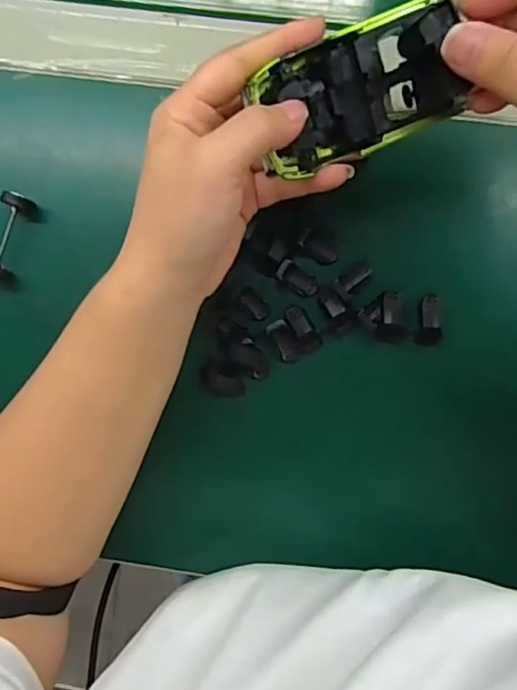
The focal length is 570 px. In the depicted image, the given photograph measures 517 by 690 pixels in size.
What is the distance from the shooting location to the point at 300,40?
0.858 feet

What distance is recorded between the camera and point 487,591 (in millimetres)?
291

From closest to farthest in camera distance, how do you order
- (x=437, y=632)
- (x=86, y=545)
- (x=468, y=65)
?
(x=468, y=65)
(x=437, y=632)
(x=86, y=545)

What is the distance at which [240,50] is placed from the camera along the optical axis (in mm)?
260

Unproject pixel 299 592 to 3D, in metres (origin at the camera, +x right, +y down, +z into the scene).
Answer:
(0.021, 0.131, 0.300)

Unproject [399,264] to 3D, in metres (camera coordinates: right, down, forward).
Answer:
(0.083, -0.048, 0.351)

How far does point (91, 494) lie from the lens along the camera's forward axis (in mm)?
301

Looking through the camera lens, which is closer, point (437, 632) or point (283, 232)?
point (437, 632)

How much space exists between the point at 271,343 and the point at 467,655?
191 millimetres

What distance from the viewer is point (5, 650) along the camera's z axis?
257 millimetres

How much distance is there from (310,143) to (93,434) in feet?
0.591

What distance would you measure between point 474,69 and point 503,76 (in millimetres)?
12

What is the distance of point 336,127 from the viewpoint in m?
0.277

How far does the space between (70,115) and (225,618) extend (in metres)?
0.300

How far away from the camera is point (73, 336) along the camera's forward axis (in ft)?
0.909

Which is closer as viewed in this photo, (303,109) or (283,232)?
(303,109)

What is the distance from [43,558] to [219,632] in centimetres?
10.2

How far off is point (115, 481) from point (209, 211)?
0.162 m

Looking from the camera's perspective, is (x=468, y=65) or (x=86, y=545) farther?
(x=86, y=545)

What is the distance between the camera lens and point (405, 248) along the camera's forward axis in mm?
351

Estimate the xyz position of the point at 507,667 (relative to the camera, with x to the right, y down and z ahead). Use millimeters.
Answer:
(102, 133, 239)

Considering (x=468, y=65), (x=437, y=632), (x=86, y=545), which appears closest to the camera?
(x=468, y=65)

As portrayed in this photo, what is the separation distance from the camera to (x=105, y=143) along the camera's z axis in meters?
0.347
